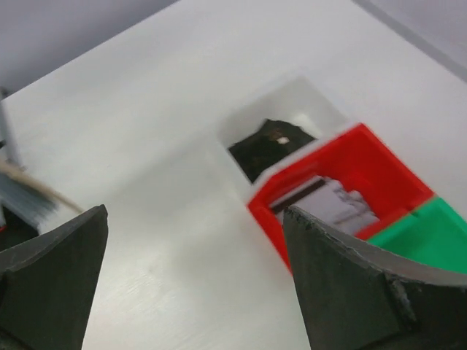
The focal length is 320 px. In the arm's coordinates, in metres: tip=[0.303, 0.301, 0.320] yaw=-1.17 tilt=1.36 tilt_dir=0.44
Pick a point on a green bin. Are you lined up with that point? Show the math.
Green bin: pixel (432, 237)
Where the gripper would land if lowered straight down: (240, 290)
Gap right in the picture ≈ 0.235 m
Gap up in the picture ≈ 0.049 m
Picture right, in the arm's axes = (cos(yaw), sin(yaw)) = (cos(-1.17), sin(-1.17)) = (0.390, -0.921)
Picture up, in the arm's axes = (-sin(yaw), cos(yaw)) = (0.921, 0.390)
Move = gap right * picture right + gap up * picture up = 0.235 * (0.390, -0.921) + 0.049 * (0.921, 0.390) = (0.137, -0.197) m
Goal = tip + move = (0.303, 0.301) + (0.137, -0.197) = (0.440, 0.104) m
Distance to move = sqrt(0.137^2 + (-0.197)^2) = 0.240 m
Lined up (within 0.02 m)? 0.240 >= 0.02, so no
